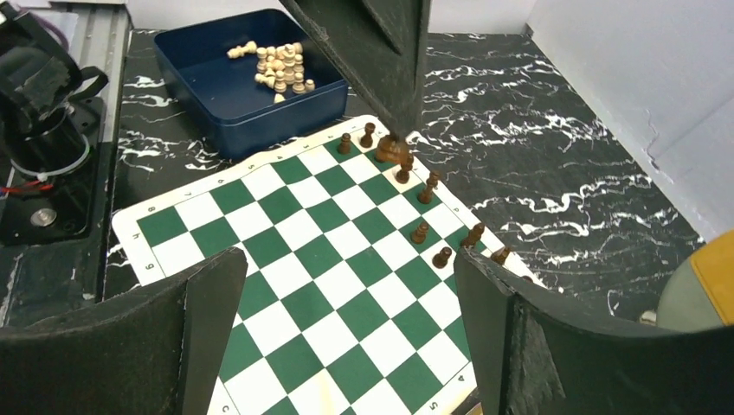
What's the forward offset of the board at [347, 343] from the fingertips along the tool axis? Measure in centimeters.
4.2cm.
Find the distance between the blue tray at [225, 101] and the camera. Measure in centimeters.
48.6cm.
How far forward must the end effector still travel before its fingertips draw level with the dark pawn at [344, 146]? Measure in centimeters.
27.5cm.
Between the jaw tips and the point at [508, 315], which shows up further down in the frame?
The point at [508, 315].
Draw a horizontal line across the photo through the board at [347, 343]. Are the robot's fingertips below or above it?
Above.
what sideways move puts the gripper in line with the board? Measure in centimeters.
1.0cm to the left.
